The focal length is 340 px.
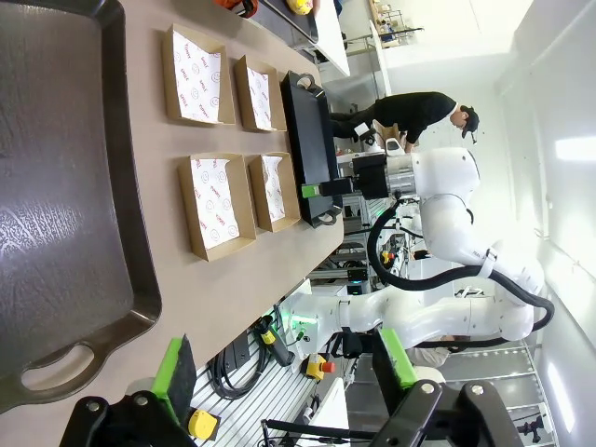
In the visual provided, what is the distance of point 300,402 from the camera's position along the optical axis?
3.414 feet

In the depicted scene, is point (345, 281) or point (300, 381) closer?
point (300, 381)

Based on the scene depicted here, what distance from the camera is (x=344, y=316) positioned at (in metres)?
0.971

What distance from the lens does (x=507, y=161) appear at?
3637mm

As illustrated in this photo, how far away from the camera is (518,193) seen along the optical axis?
3.662 meters

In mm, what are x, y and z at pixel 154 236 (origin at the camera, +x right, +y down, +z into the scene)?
(-169, 7, 391)

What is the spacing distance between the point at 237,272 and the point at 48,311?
13.05 inches

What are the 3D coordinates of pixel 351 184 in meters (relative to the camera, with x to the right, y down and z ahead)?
(0.113, -0.087, 0.635)

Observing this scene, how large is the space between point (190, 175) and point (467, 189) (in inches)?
19.22

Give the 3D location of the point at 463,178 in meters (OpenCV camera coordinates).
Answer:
(0.315, -0.095, 0.564)

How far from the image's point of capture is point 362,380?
4120 mm

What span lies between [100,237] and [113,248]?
0.021 metres

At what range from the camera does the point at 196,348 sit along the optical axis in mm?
436

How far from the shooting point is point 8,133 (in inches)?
8.54

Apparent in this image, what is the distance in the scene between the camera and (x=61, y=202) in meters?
0.273

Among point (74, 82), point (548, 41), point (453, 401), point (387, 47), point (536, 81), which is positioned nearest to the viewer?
point (453, 401)

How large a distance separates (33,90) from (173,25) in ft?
0.778

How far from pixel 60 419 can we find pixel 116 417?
0.259 metres

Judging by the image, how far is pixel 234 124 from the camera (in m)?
0.527

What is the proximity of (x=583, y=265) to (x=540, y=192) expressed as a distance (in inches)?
44.50

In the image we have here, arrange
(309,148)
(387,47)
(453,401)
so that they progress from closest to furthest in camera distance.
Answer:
(453,401) → (309,148) → (387,47)
